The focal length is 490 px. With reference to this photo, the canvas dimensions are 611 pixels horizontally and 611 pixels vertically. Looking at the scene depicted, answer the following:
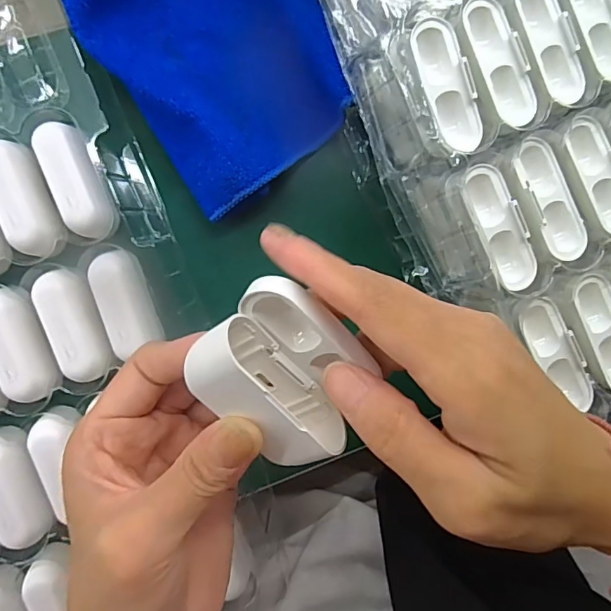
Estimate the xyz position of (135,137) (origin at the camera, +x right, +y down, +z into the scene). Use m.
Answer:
(-0.100, -0.100, 0.289)

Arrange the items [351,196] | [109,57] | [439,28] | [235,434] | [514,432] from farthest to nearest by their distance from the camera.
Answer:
[351,196] > [109,57] > [439,28] > [235,434] > [514,432]

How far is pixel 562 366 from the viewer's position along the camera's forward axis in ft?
0.825

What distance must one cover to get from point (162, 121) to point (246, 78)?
0.184 feet

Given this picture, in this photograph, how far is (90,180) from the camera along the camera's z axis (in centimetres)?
26.6

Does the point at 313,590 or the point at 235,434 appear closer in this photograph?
the point at 235,434

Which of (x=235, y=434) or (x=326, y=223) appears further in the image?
(x=326, y=223)

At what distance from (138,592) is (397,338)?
0.117 metres

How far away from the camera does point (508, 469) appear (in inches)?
5.73

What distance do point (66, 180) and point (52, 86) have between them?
0.065 meters

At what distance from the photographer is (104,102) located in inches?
11.01

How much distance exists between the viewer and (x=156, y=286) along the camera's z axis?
294mm

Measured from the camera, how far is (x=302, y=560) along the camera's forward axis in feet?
1.109

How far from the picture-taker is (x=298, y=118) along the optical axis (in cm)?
28.4

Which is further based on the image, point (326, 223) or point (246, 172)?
point (326, 223)

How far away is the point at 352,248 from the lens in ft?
1.035

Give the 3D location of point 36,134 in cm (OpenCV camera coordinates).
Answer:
(-14.1, -9.1, 26.1)

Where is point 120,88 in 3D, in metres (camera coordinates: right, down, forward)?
(-0.107, -0.127, 0.283)

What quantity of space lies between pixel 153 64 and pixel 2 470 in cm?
23.4

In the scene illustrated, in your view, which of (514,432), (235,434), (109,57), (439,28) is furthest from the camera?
(109,57)

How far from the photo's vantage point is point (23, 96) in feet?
0.922

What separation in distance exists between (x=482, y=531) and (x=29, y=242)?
0.831 feet
